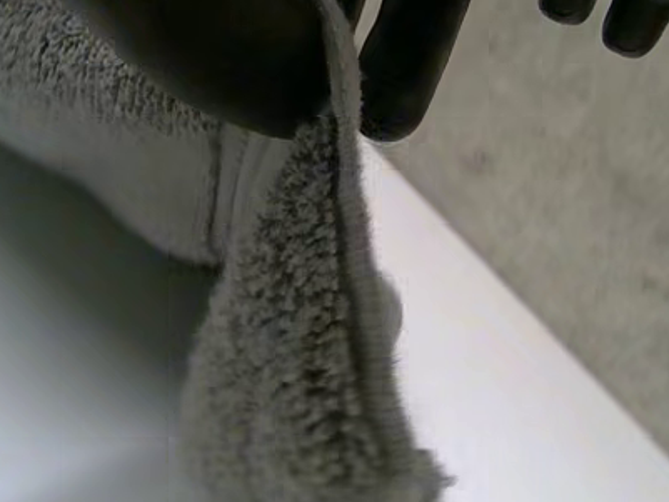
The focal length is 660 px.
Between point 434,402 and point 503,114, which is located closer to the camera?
point 434,402

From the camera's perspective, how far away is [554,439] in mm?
531

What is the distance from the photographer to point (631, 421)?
0.63 metres

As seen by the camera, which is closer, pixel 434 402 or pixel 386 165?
pixel 434 402

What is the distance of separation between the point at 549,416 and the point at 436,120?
1.044 ft

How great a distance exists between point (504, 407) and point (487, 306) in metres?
0.13

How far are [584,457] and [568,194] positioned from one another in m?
0.25

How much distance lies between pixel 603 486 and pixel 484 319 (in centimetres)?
16.5

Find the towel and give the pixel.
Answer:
[301,349]

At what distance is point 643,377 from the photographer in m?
0.63

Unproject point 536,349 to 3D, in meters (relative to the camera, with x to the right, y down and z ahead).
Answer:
(0.191, 0.092, 0.621)

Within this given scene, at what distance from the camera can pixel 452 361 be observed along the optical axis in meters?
0.52

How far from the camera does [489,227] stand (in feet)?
2.23

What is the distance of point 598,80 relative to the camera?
602 mm

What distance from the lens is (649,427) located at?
63.4cm

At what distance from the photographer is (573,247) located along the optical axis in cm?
64.2

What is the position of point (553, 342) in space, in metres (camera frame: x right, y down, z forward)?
(0.219, 0.091, 0.655)
